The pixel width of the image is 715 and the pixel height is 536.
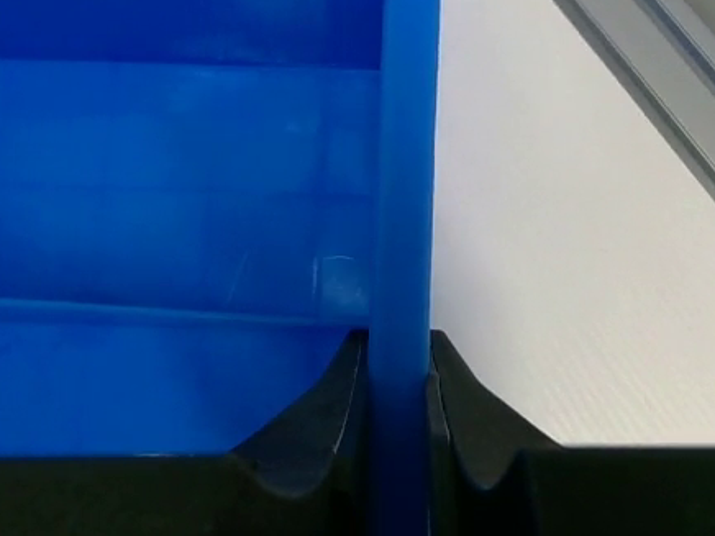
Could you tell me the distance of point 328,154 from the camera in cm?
20.7

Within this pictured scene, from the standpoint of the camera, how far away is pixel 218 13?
19.6 centimetres

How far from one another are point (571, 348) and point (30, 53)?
8.04 inches

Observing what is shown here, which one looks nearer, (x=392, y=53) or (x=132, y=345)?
(x=392, y=53)

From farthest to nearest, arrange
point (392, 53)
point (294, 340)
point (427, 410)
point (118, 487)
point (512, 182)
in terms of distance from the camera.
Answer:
point (512, 182), point (294, 340), point (392, 53), point (427, 410), point (118, 487)

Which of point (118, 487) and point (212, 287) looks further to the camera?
point (212, 287)

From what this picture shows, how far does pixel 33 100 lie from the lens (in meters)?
0.221

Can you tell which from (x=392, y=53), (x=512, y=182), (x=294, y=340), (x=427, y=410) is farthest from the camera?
(x=512, y=182)

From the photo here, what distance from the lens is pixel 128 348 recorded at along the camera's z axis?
207 mm

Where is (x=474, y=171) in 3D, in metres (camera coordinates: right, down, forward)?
(0.042, -0.035, 0.228)

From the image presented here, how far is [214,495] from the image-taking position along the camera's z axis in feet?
0.126

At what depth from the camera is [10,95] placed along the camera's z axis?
22.1 centimetres

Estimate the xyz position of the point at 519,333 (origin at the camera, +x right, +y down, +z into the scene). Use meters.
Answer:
(0.054, 0.022, 0.213)

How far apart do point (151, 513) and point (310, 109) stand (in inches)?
7.44

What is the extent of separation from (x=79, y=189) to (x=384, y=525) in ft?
0.526

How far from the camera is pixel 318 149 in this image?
0.684ft

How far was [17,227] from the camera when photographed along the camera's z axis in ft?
0.710

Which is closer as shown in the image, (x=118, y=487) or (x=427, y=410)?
(x=118, y=487)

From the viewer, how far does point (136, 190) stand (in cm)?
21.8

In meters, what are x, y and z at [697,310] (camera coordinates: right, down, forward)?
(0.116, 0.015, 0.212)

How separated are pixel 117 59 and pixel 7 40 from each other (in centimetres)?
3.2

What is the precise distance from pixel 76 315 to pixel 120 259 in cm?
2.2

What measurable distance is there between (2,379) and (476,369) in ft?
0.480
